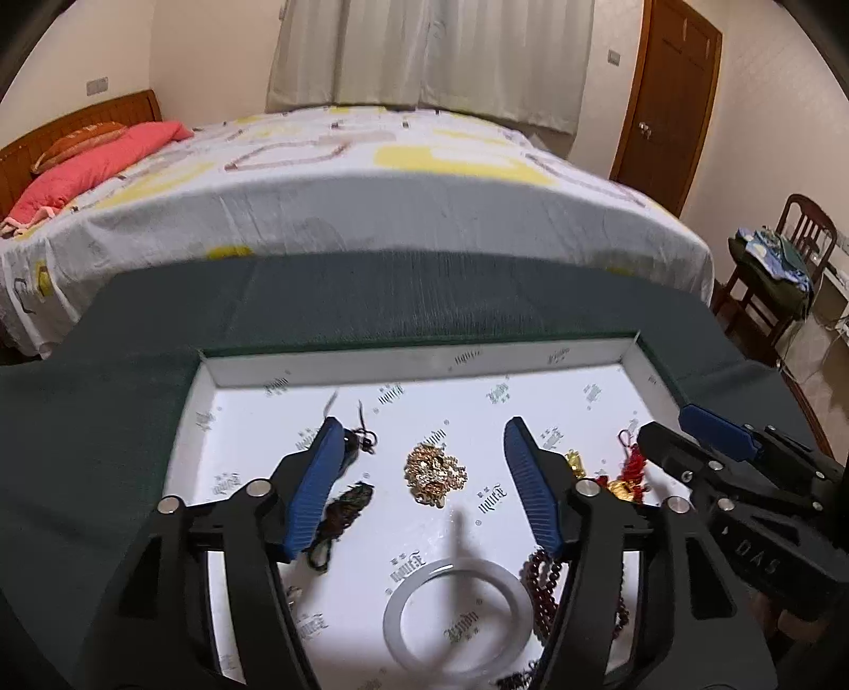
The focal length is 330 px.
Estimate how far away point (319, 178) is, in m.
0.35
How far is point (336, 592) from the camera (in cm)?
11.8
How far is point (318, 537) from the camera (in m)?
0.14
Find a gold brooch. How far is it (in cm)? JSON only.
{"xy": [431, 473], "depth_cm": 17.0}
